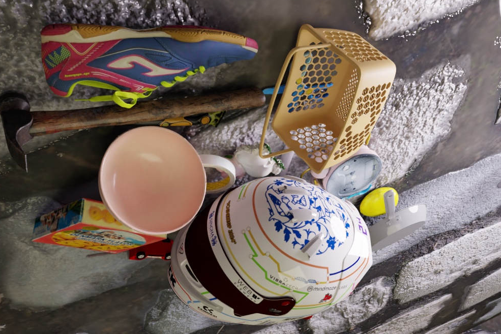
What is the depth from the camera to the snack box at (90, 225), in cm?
71.4
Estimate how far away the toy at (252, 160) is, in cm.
77.8
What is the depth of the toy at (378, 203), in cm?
105.6
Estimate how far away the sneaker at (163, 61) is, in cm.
55.0
